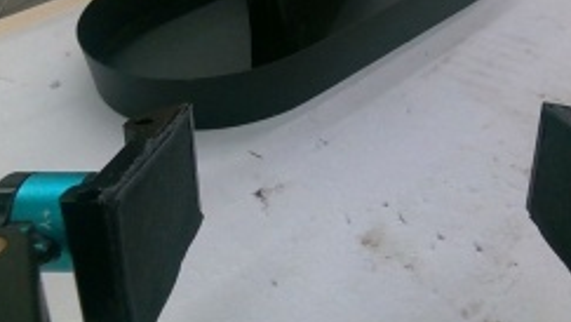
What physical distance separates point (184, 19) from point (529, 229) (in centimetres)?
25.1

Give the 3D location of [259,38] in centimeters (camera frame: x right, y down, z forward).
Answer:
(-1.2, -6.1, 25.2)

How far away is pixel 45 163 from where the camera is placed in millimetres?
248

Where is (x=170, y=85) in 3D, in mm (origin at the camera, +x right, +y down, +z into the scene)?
(-52, -35, 236)

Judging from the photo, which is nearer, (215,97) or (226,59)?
(215,97)

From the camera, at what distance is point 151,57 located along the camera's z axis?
31.0 centimetres

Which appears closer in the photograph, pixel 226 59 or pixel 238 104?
pixel 238 104

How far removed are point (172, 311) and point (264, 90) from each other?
108mm

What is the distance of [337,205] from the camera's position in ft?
0.680

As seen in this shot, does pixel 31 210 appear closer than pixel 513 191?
Yes

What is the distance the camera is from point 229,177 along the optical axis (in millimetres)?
227

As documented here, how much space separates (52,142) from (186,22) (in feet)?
0.410

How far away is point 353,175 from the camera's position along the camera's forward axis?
0.219 metres

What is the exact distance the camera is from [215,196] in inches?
8.62

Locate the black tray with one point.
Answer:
(175,71)

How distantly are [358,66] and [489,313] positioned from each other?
150 mm

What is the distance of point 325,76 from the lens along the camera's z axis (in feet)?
0.849

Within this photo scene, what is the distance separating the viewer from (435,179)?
0.692 feet
